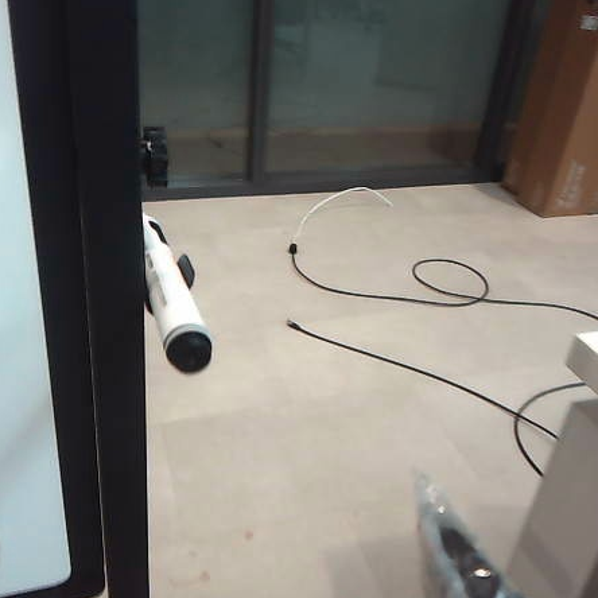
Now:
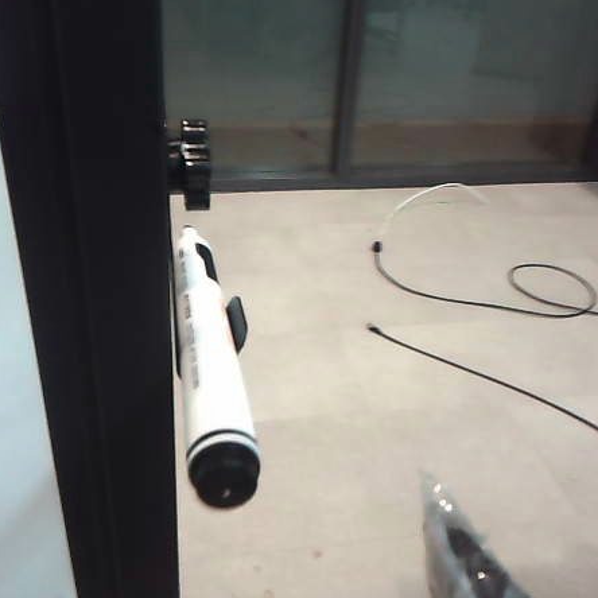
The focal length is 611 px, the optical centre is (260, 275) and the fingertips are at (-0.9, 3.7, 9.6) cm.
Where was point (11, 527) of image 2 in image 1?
[11, 448]
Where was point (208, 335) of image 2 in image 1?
[168, 276]
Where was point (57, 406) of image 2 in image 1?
[56, 332]
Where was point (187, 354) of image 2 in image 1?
[154, 290]
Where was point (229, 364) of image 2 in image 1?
[185, 292]
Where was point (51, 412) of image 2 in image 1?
[51, 339]
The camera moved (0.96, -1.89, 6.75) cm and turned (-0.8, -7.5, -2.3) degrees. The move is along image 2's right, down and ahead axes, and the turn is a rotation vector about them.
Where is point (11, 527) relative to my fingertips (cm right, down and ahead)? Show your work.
Match in image 1: (11, 448)
Lens distortion: small
With the camera's turn undone = (11, 448) rotated by (0.8, 7.5, 2.3) degrees = (95, 423)
Shift in y = 423 - 527 = -104 px
Pixels from centre = 423 - 275 = 148 px
Depth = (focal length × move down - pixels from centre × move ahead) / shift = (611 × (-1.89) - 148 × 6.75) / (-104) = (-1154.79 - 999) / (-104) = -2153.79 / (-104) = 20.7 cm
Right of the camera = (x - centre x) × depth / focal length = (11 - 260) × 20.7 / 611 = -8.4 cm
Down from the camera = (y - centre y) × depth / focal length = (527 - 275) × 20.7 / 611 = 8.5 cm
From the fingertips = (right, down, depth) - fingertips = (-8.4, 8.5, 20.7) - (-0.9, 3.7, 9.6) = (-7.5, 4.8, 11.1) cm
Between the fingers? no
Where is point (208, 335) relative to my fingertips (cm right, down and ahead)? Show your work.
Match in image 1: (168, 276)
Lens distortion: small
With the camera's turn undone = (168, 276) rotated by (0.8, 7.5, 2.3) degrees = (249, 265)
Shift in y = 265 - 335 = -70 px
Pixels from centre = 265 - 275 = -10 px
Depth = (focal length × move down - pixels from centre × move ahead) / shift = (611 × (-1.89) - (-10) × 6.75) / (-70) = (-1154.79 - (-67.5)) / (-70) = -1087.29 / (-70) = 15.5 cm
Right of the camera = (x - centre x) × depth / focal length = (208 - 260) × 15.5 / 611 = -1.3 cm
Down from the camera = (y - centre y) × depth / focal length = (335 - 275) × 15.5 / 611 = 1.5 cm
From the fingertips = (right, down, depth) - fingertips = (-1.3, 1.5, 15.5) - (-0.9, 3.7, 9.6) = (-0.4, -2.2, 5.9) cm
Between the fingers? no
